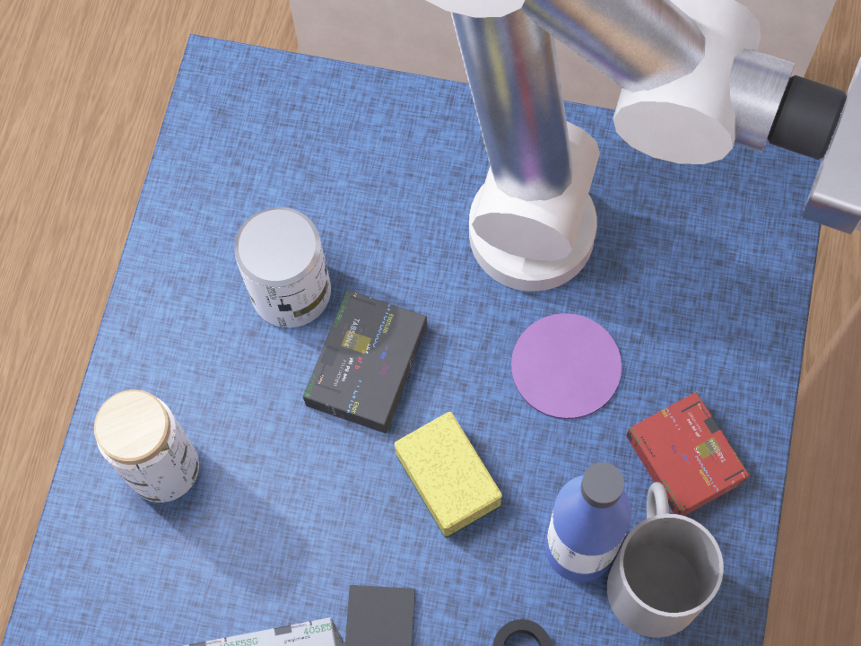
### Distance of the can seen at <283, 266> from the lens?
1.26 m

### Distance of the sponge seen at <447, 475> from the lens?
1.26 m

### Distance of the mug seen at <664, 571> from the lens?
1.27 m

### Distance of the spot at pixel <140, 40> from the lens?
2.30 m

### Distance of the box seen at <365, 361> from the lens?
1.31 m

